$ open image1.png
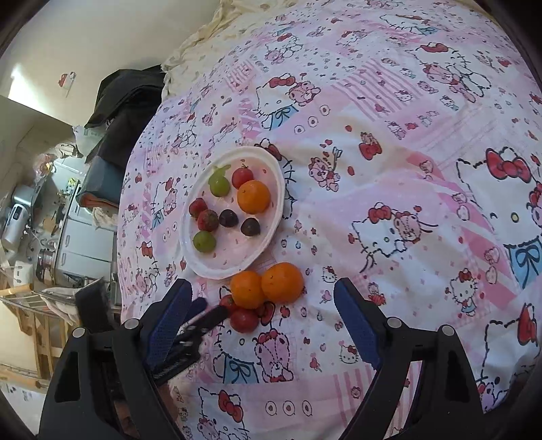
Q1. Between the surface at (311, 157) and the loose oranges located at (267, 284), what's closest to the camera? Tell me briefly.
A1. It's the loose oranges located at (267, 284).

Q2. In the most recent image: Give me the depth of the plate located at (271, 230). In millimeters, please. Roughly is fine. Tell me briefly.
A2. Roughly 238 mm from the viewpoint.

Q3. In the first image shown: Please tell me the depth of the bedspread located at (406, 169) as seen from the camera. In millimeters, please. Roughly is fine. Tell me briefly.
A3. Maybe 161 mm.

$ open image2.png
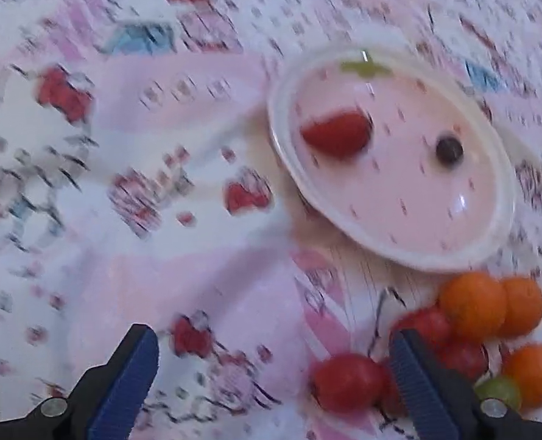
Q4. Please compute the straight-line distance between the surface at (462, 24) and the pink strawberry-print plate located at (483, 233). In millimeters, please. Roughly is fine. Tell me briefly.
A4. They're about 286 mm apart.

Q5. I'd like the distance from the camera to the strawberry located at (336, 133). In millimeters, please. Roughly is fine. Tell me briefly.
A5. It's about 237 mm away.

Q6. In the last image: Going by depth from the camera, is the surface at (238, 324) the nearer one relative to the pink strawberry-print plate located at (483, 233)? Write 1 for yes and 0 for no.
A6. 1

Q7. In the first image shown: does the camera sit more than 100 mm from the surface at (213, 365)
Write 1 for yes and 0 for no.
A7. 1

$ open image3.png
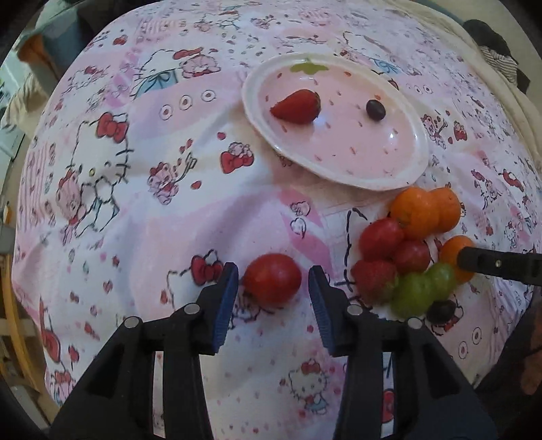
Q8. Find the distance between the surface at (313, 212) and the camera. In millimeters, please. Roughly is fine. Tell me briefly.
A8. About 150 mm from the camera.

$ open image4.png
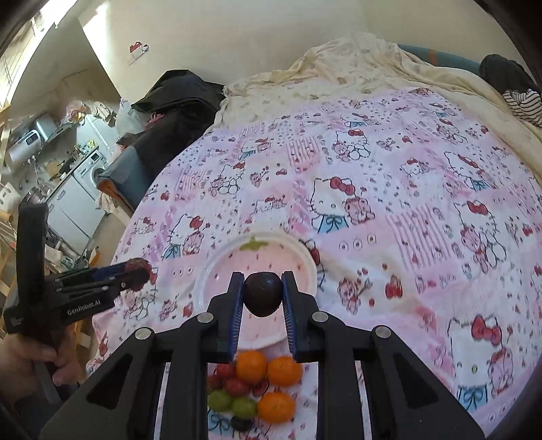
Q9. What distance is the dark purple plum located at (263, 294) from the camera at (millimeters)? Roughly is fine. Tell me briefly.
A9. Looks like 108 mm.

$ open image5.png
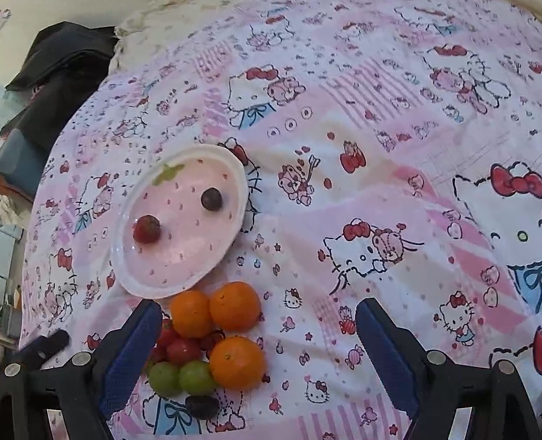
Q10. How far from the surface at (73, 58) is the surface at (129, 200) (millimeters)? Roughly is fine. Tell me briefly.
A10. About 1012 mm.

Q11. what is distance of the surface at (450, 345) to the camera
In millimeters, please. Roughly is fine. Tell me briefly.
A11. 143 mm from the camera.

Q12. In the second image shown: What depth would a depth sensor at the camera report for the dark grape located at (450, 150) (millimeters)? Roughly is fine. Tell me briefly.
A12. It's 265 mm away.

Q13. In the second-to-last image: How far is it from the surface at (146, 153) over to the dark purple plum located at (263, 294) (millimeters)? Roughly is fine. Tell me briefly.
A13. It's about 734 mm.

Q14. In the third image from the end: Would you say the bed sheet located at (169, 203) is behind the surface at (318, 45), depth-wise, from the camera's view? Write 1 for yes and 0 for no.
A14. 0

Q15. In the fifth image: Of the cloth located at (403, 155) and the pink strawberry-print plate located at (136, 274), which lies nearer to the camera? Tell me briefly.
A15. The cloth.

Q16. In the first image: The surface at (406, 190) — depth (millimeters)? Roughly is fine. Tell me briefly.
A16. Somewhere near 155 mm.

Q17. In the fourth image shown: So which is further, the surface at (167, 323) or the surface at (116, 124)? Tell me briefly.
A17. The surface at (116, 124) is farther.

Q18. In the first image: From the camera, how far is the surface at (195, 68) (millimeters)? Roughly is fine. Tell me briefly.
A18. Approximately 755 mm.

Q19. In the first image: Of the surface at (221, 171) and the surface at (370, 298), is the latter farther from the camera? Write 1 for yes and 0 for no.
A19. 0

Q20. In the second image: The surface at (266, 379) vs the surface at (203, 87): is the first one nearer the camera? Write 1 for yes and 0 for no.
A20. 1

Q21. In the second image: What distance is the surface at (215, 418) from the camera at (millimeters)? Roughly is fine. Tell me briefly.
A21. Roughly 156 mm from the viewpoint.

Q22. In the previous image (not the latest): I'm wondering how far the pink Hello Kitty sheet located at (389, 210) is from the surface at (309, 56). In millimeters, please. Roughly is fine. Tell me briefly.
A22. I'd say 1237 mm.

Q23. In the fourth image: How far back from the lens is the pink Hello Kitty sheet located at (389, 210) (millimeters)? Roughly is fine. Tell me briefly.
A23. Around 293 mm.

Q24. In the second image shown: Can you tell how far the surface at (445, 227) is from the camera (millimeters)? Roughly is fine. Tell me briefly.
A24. The surface at (445, 227) sits about 246 mm away.

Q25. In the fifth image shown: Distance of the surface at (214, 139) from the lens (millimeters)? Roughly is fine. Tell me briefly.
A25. It's 326 mm away.

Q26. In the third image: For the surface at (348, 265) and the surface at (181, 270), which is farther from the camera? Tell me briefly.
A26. The surface at (348, 265).

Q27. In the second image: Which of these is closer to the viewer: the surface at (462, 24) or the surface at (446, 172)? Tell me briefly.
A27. the surface at (446, 172)

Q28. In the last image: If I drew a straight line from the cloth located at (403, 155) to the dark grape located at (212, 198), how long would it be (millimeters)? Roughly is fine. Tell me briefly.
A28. 202 mm

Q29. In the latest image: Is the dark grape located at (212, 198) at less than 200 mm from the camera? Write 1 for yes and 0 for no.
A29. 0

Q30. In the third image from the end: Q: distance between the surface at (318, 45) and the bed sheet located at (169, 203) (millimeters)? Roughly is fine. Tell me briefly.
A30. It comes to 300 mm.

